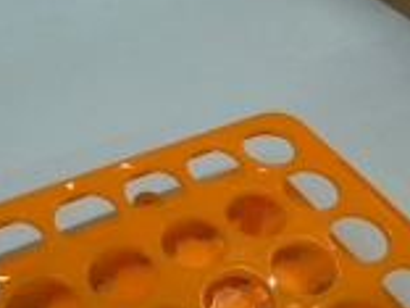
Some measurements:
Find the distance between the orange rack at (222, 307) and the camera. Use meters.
roughly 0.153 meters
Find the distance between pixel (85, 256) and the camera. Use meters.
roughly 0.156 meters
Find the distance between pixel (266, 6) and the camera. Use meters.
roughly 0.368 meters
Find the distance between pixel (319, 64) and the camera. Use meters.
roughly 0.326 meters
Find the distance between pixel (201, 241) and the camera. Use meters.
roughly 0.172 meters
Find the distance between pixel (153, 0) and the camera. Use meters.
roughly 0.357 meters
